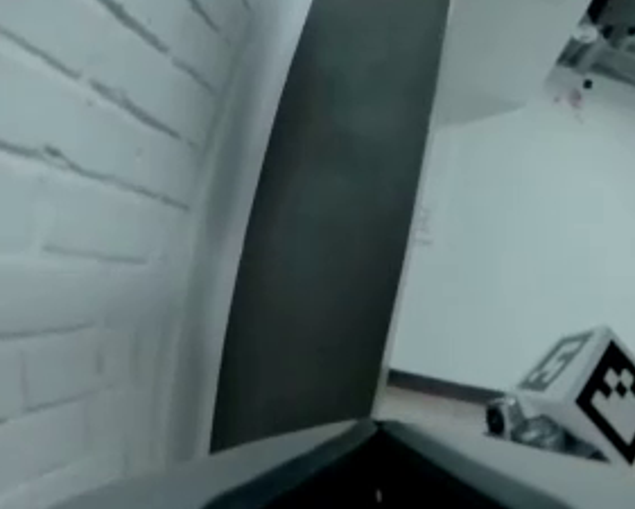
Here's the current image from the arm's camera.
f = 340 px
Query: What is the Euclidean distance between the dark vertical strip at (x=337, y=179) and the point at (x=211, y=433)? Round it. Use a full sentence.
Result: The point at (x=211, y=433) lies at a distance from the dark vertical strip at (x=337, y=179) of about 37 centimeters.
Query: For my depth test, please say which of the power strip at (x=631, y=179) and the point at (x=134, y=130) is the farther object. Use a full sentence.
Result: I can't find the power strip in this picture.
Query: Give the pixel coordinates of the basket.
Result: I don't see the basket anywhere in the frame.
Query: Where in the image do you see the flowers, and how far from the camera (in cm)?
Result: I don't see the flowers anywhere in the frame.
